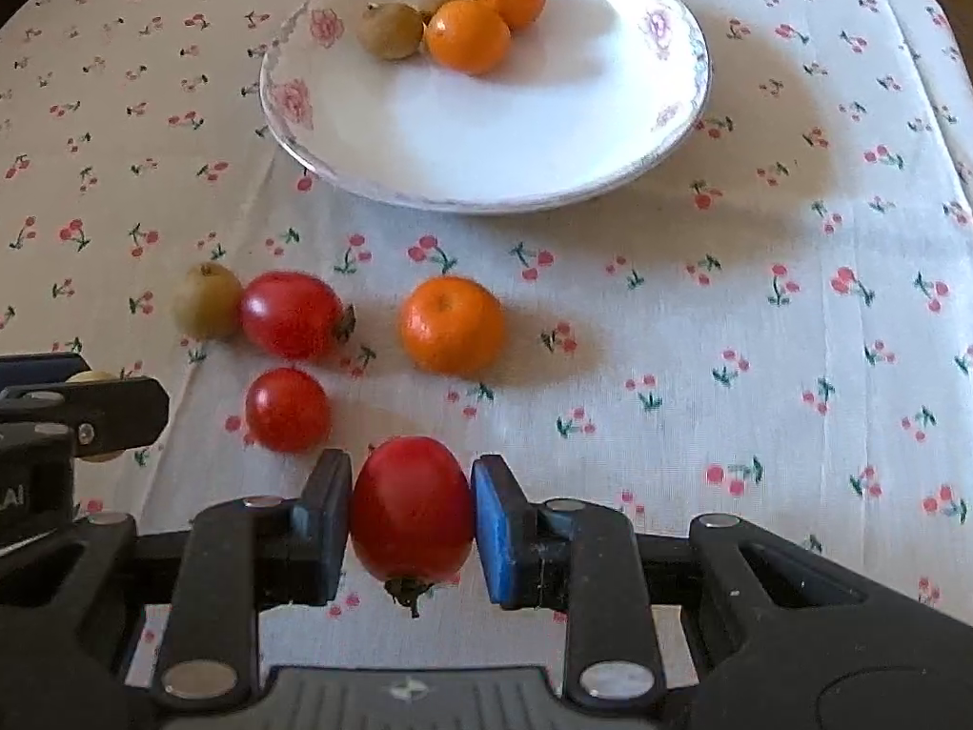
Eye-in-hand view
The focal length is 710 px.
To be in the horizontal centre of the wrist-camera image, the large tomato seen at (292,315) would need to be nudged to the right.
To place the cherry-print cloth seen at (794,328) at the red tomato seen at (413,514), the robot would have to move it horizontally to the left in the image.
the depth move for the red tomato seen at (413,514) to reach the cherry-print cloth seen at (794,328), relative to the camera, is farther
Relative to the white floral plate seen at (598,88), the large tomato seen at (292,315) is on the left in the image.
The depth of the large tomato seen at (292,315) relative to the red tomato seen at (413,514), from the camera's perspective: farther.
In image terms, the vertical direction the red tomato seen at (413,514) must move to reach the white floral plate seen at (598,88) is up.
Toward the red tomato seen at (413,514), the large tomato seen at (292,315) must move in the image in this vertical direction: down.
